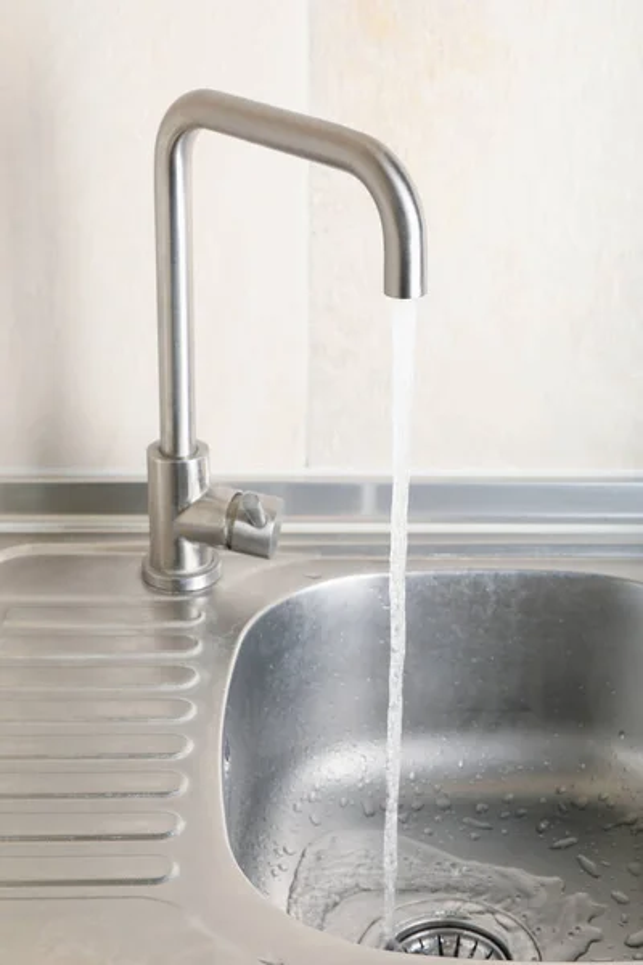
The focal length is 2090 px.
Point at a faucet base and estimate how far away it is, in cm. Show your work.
Position in the image: (182, 578)
Opposite edges: (143, 579), (221, 573)
Apparent span = sqrt((221 - 143)^2 + (579 - 573)^2) = 78 px
True span: about 5.2 cm
Depth = focal length * true span / apparent span = 2090 * 5.2 / 78 = 139.3 cm
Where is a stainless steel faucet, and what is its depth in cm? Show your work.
Position in the image: (177, 447)
Opposite edges: (167, 587), (298, 114)
Apparent span = sqrt((298 - 167)^2 + (587 - 114)^2) = 491 px
True span: about 31.4 cm
Depth = focal length * true span / apparent span = 2090 * 31.4 / 491 = 133.7 cm
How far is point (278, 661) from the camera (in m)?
1.43
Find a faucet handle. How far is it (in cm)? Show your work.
Position in the image: (254, 523)
Opposite edges: (253, 555), (256, 492)
Apparent span = sqrt((256 - 253)^2 + (555 - 492)^2) = 63 px
True span: about 4.1 cm
Depth = focal length * true span / apparent span = 2090 * 4.1 / 63 = 136.0 cm
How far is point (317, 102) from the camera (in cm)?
140.4
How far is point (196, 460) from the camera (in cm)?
137.5
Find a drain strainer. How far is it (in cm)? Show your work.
Position in the image: (455, 932)
Opposite edges: (370, 925), (532, 938)
Apparent span = sqrt((532 - 370)^2 + (938 - 925)^2) = 163 px
True span: about 10.6 cm
Depth = focal length * true span / apparent span = 2090 * 10.6 / 163 = 135.9 cm
